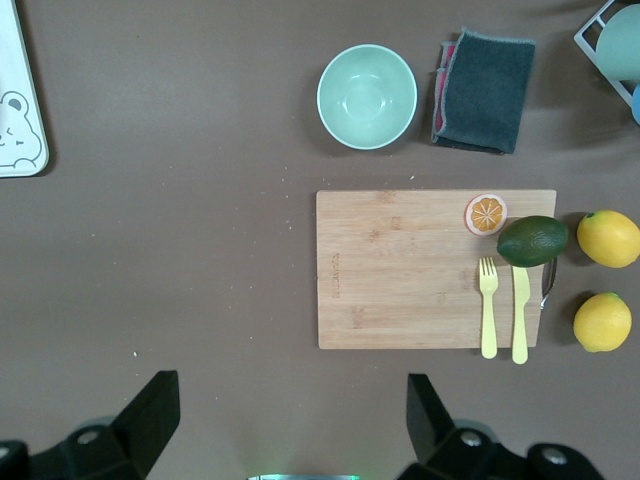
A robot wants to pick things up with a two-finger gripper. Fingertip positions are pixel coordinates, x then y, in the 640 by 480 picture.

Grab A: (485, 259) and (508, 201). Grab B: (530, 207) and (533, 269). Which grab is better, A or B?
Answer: B

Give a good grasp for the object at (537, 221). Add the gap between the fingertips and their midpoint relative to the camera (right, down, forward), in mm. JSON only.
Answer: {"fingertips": [[508, 267], [552, 212]], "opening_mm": 90, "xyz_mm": [274, -1, 509]}

